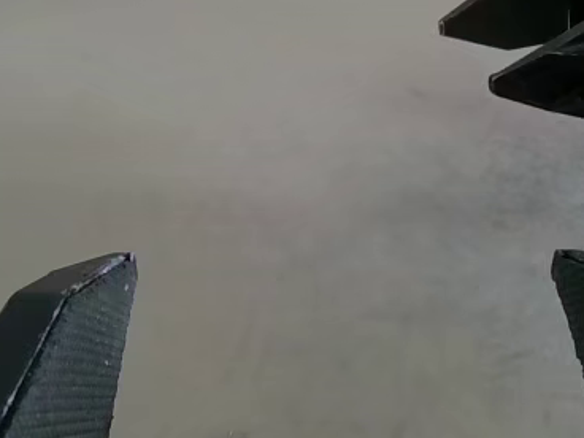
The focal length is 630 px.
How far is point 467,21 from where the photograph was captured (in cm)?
25.0

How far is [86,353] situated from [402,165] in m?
0.194

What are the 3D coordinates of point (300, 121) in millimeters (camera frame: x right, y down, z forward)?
(3, -42, 270)

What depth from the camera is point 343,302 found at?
0.664 ft

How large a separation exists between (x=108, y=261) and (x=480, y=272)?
155 millimetres

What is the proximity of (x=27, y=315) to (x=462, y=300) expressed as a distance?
0.162 meters

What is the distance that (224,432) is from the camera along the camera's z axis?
6.45 inches

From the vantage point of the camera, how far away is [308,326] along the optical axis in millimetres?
194

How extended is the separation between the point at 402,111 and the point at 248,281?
0.122 m

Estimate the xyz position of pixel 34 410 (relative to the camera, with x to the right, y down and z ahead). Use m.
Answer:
(-0.027, 0.020, 0.065)

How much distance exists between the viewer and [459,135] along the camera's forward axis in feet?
0.903

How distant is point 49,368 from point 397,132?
222mm

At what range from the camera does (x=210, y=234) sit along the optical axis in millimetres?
217

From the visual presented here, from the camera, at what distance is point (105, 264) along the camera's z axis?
94 millimetres

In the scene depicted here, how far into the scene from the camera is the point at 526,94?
0.178 m

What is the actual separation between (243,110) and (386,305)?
0.374ft

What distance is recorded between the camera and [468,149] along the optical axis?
0.270 metres

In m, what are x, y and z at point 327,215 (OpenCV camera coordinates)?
(0.013, -0.001, 0.231)
